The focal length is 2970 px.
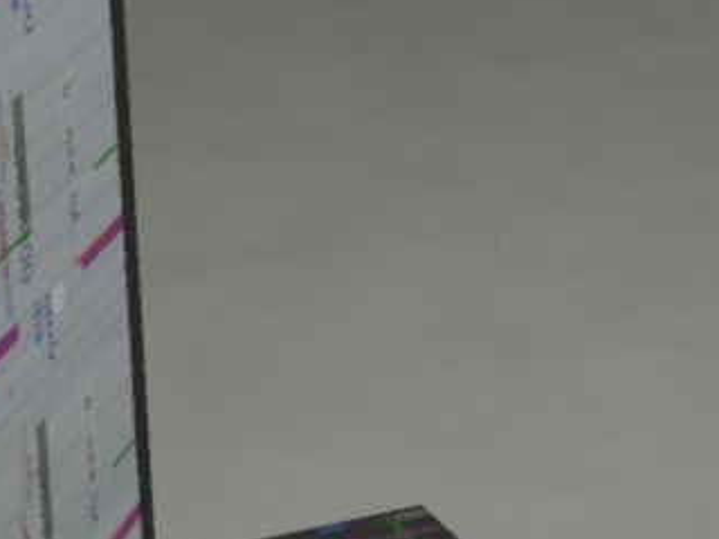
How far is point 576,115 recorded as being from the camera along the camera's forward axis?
1.43 metres

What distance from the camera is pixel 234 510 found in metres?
1.03

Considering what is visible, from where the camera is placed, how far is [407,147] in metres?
1.39

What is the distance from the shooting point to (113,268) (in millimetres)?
532

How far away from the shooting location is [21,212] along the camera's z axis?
485 millimetres
